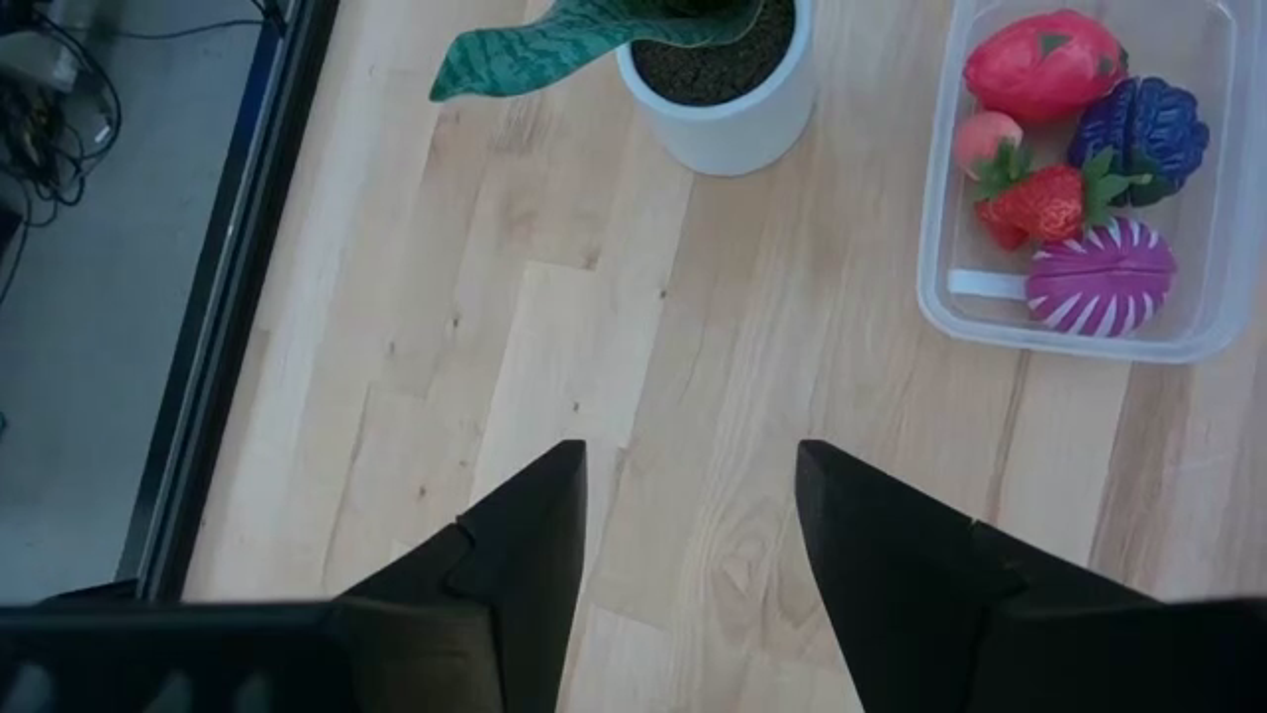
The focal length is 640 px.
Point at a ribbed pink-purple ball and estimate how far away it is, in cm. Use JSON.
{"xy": [1101, 278], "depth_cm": 27.5}
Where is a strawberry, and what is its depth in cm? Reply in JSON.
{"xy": [1042, 203], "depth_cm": 27.8}
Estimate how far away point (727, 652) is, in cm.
34.7
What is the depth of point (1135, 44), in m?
0.32
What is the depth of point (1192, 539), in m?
0.29
